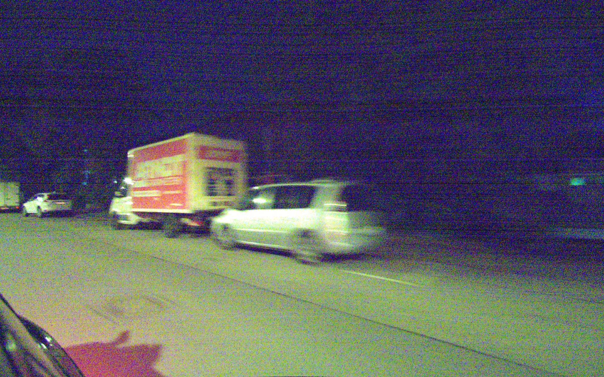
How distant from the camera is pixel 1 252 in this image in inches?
328

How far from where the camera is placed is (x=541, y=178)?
8.87 metres

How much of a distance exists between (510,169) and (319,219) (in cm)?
590

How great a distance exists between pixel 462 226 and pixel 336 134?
4.77m

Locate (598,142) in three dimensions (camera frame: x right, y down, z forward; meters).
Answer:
(7.54, -1.11, 7.85)

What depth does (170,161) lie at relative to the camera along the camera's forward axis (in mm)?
10231

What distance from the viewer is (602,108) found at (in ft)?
27.0

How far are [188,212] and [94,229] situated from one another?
733 centimetres

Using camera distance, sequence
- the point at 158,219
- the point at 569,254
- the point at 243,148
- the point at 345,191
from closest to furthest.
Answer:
the point at 345,191
the point at 569,254
the point at 243,148
the point at 158,219

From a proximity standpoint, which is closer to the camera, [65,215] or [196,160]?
[196,160]

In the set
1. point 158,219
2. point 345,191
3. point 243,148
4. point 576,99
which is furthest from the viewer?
point 158,219

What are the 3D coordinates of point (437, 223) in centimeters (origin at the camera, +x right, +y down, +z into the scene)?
(410, 104, 919)

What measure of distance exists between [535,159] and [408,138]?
10.4ft

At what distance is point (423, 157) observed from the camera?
424 inches

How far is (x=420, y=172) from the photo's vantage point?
11.1 metres

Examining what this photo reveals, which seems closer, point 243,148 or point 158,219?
point 243,148

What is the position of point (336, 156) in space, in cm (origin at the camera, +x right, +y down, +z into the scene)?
(128, -97, 1027)

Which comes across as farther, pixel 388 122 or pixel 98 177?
pixel 98 177

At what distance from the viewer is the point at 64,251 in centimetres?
829

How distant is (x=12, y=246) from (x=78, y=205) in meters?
21.1

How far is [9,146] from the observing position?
31764 mm

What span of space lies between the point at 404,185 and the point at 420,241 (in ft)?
7.91

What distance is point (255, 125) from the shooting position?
77.2 feet
